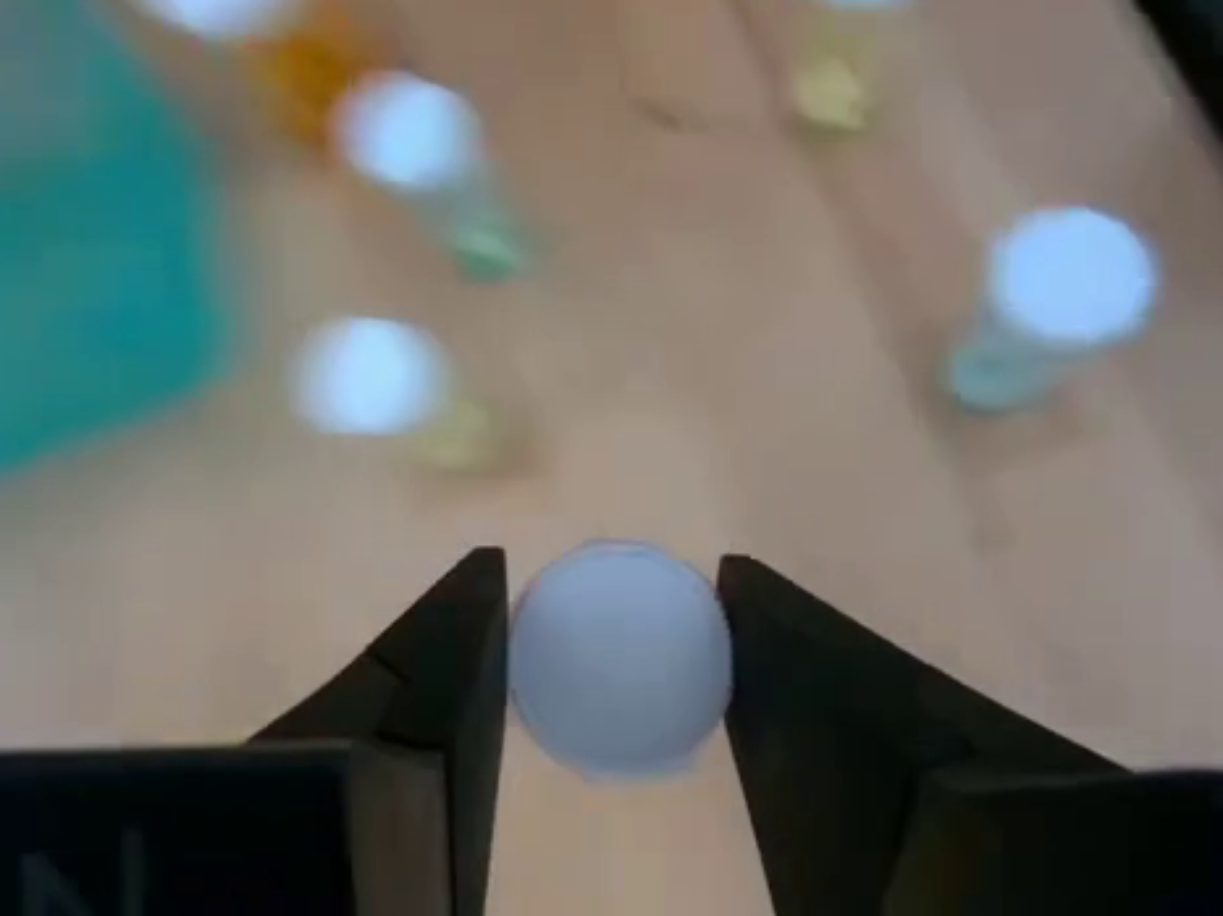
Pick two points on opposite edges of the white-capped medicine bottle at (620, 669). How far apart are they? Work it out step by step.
True span ≈ 2.6 cm
Opposite edges: (620, 541), (620, 775)
Span in the image = 775 − 541 = 234 px
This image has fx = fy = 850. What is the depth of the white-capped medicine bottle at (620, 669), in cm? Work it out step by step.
Depth = focal length × true span ÷ span in the image = 850 × 2.6 ÷ 234 = 9.4 cm
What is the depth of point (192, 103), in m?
0.308
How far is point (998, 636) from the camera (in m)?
0.206
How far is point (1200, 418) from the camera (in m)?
0.206
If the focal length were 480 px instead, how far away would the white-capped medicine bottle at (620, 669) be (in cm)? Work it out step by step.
Depth = focal length × true span ÷ span in the image = 480 × 2.6 ÷ 234 = 5.3 cm
